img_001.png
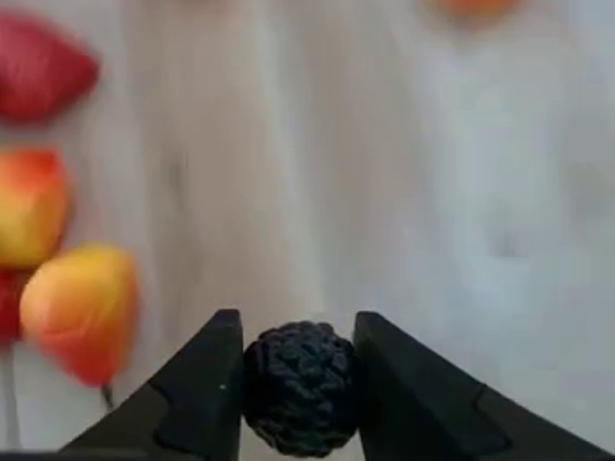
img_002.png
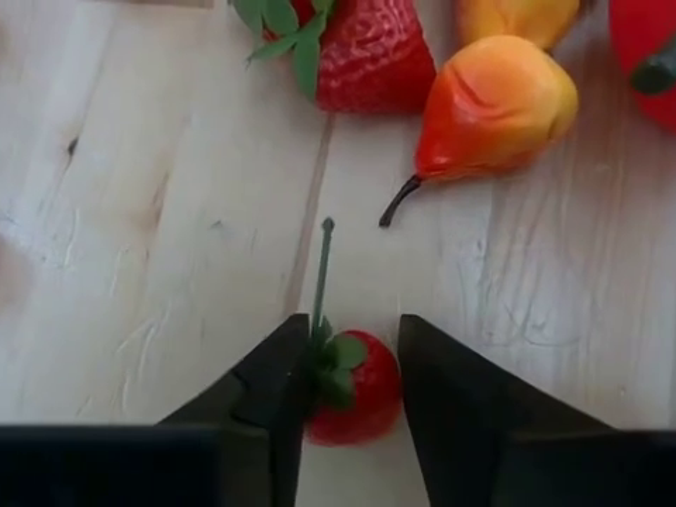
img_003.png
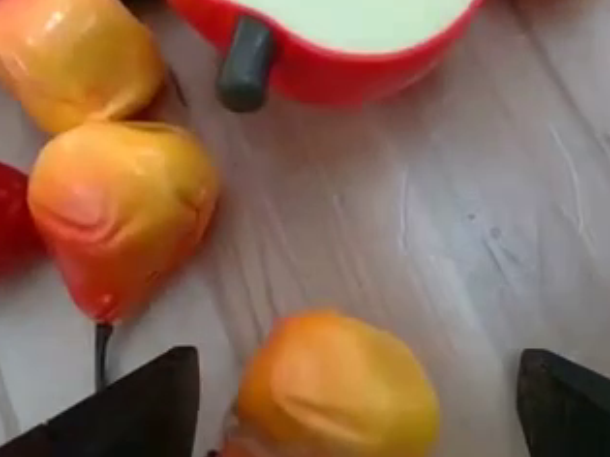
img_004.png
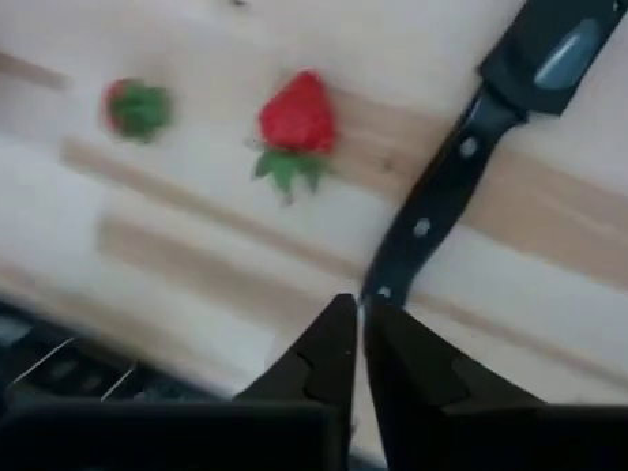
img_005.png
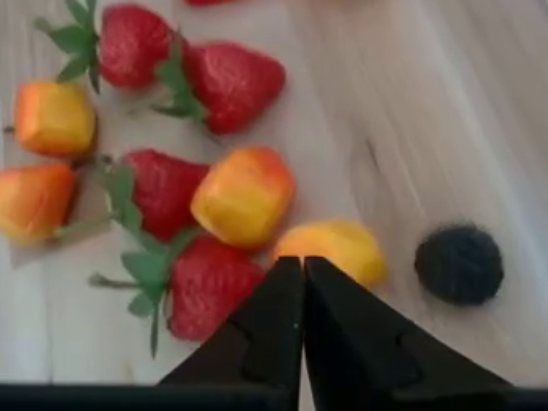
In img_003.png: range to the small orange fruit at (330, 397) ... 9 centimeters
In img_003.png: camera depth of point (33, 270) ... 12 centimeters
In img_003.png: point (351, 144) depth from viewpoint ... 12 centimeters
